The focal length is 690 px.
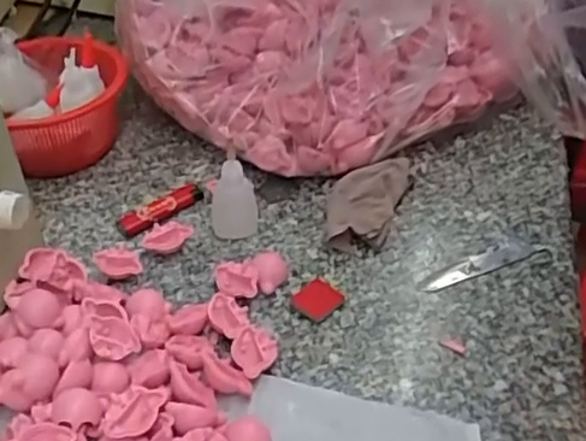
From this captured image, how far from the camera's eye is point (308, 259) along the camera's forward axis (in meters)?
0.521

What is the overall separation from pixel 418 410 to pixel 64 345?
0.225 metres

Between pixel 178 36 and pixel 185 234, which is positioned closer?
pixel 185 234

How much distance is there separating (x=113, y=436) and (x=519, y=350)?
264 millimetres

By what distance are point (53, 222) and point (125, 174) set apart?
0.082m

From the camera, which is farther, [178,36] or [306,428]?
[178,36]

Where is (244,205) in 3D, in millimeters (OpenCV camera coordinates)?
(-37, -11, 524)

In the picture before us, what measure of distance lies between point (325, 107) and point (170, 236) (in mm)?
166

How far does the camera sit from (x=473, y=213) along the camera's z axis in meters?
0.560

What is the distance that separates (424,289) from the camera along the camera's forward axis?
49.7 centimetres

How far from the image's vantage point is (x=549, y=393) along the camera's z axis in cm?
43.3

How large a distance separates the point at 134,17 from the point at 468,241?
1.133 ft

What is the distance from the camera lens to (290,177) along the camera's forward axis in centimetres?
58.8

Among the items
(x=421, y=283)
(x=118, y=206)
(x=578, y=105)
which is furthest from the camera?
(x=578, y=105)

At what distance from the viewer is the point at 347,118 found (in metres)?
0.563

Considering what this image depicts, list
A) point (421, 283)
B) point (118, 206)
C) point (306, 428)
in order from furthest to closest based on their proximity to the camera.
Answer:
1. point (118, 206)
2. point (421, 283)
3. point (306, 428)

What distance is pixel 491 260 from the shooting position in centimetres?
51.9

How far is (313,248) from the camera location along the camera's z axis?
0.529 m

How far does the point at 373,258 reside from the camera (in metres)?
0.521

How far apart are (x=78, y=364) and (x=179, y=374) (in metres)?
0.061

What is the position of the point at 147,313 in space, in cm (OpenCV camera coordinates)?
(-10.0, 6.4, 46.3)

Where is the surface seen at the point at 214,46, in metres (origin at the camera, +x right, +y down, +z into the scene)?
(-0.068, -0.151, 0.599)

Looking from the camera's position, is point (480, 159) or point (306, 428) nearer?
point (306, 428)
